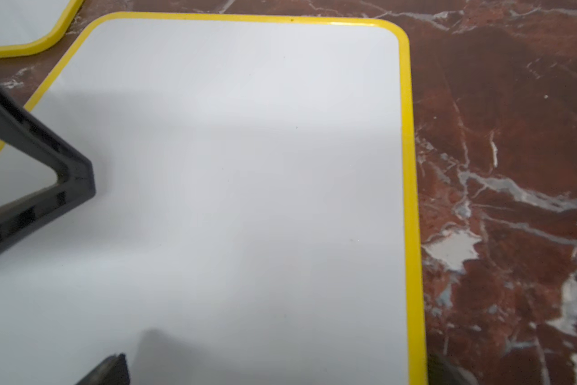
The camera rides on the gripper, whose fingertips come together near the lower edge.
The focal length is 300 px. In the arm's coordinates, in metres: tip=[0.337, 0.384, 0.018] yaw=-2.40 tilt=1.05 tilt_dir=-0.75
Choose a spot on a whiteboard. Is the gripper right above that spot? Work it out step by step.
Whiteboard: at (234, 263)
Where the gripper would land: (278, 373)
Error right in the picture ≈ -0.018 m
Error up in the picture ≈ 0.035 m
Picture right, in the arm's axes = (cos(yaw), sin(yaw)) = (cos(-2.40), sin(-2.40)) = (-0.737, -0.675)
Picture up, in the arm's axes = (-sin(yaw), cos(yaw)) = (0.675, -0.737)
Move = error right · picture right + error up · picture up = -0.018 · (-0.737, -0.675) + 0.035 · (0.675, -0.737) = (0.037, -0.014) m
Goal = tip + move = (0.337, 0.384) + (0.037, -0.014) = (0.374, 0.370) m
Length of the move = √(0.037² + (-0.014)²) = 0.040 m
Lined up (within 0.02 m)? 0.040 ≥ 0.02, so no
